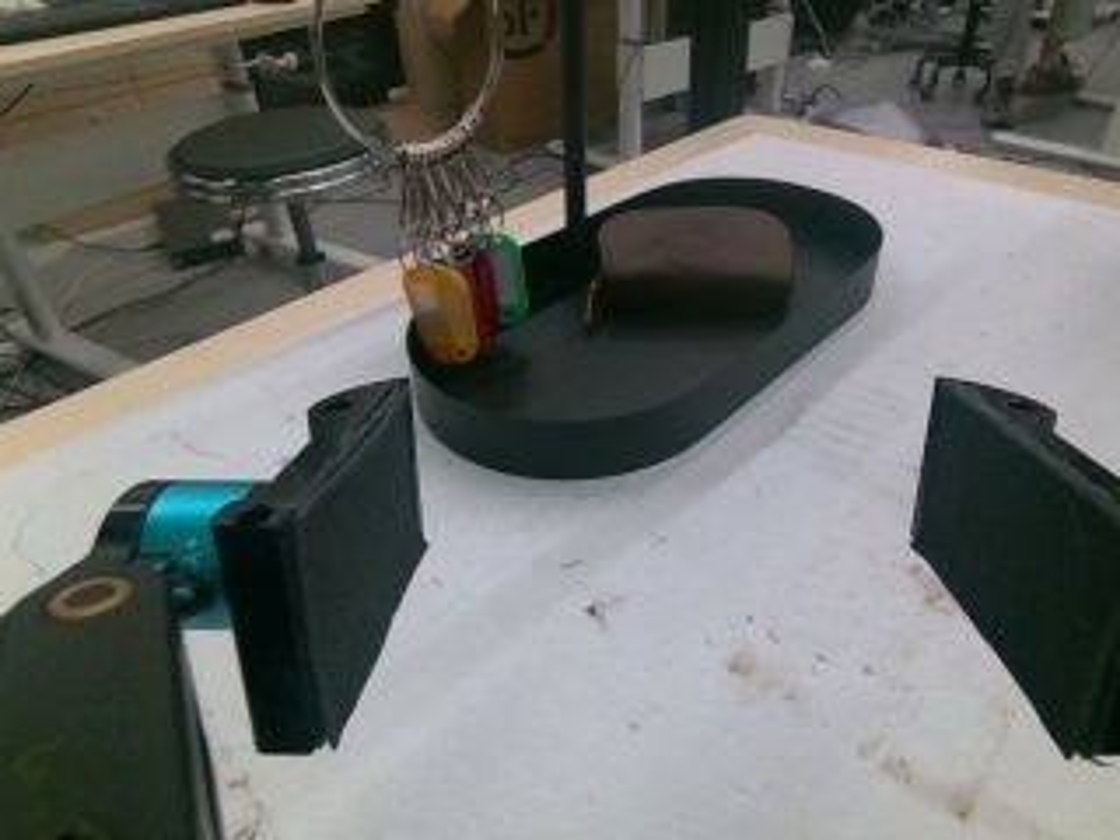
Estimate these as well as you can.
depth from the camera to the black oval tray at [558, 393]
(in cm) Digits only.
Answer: 35.6
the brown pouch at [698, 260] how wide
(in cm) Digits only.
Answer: 10.2
